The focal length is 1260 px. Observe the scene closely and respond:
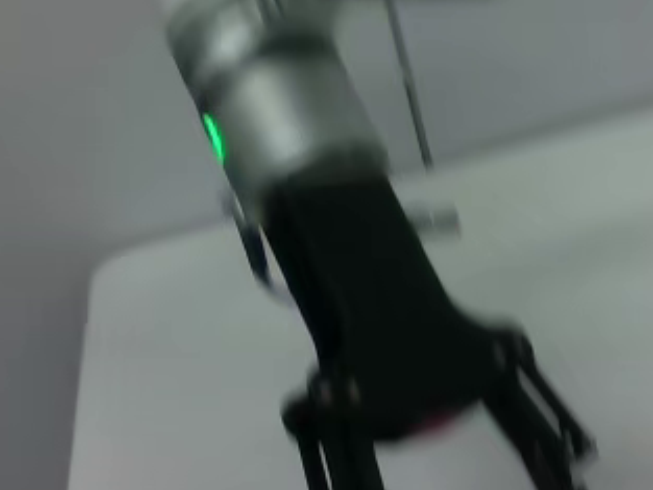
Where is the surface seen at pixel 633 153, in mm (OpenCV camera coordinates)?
(197, -59, 805)

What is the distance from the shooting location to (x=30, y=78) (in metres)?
0.802

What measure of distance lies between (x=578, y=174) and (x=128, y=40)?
0.299 meters

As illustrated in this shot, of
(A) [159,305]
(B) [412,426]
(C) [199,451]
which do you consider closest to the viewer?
(B) [412,426]

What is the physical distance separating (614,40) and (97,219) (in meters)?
0.368

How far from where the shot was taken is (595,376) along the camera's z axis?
0.630 meters

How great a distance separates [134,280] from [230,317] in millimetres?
97

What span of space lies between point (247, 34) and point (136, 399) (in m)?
0.293

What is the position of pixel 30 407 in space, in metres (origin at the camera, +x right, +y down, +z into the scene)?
(-0.215, 0.117, 0.940)

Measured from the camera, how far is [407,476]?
0.605 meters

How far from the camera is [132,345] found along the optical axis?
0.768 m

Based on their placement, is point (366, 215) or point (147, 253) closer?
point (366, 215)

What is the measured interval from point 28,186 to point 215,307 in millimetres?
165

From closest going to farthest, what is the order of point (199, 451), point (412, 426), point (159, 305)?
point (412, 426), point (199, 451), point (159, 305)

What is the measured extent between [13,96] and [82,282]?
0.147m

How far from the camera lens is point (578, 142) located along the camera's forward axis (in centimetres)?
83.6

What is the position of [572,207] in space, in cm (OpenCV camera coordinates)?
(15.1, -2.3, 76.9)

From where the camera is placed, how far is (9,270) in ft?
2.877

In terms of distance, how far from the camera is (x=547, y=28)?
822 mm

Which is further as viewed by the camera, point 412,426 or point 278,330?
point 278,330

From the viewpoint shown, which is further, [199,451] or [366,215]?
[199,451]

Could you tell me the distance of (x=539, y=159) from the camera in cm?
83.0

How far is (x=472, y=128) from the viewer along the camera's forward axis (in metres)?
0.857
